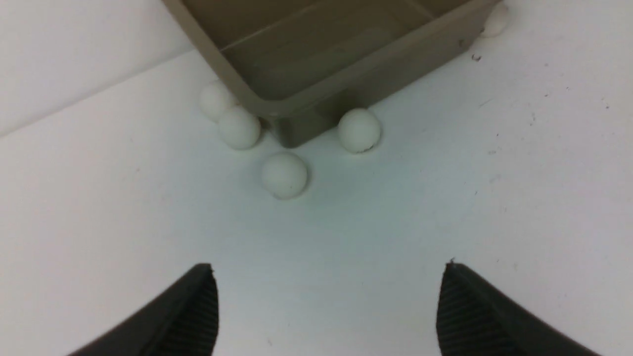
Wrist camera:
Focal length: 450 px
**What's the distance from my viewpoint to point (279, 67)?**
~512 millimetres.

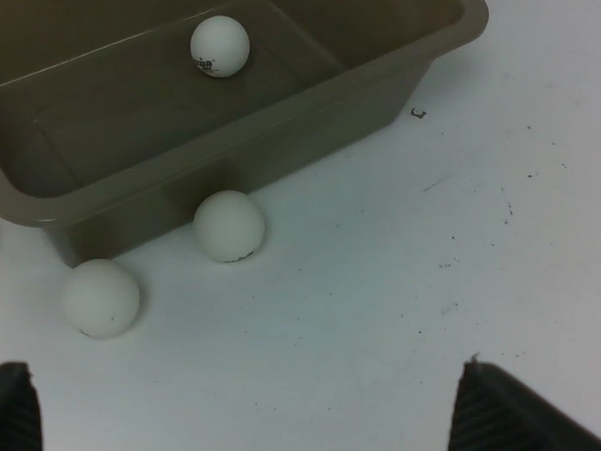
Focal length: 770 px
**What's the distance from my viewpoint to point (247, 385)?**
~401 millimetres.

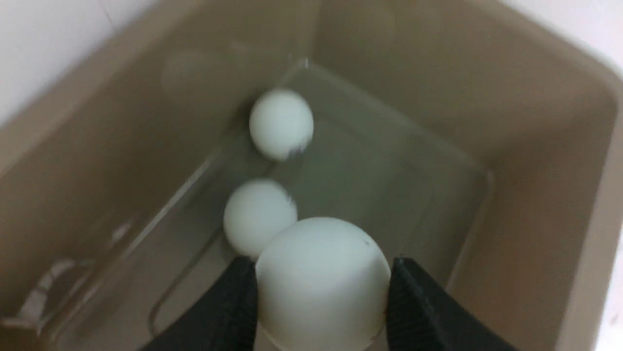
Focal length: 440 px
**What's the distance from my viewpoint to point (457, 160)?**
~325 millimetres.

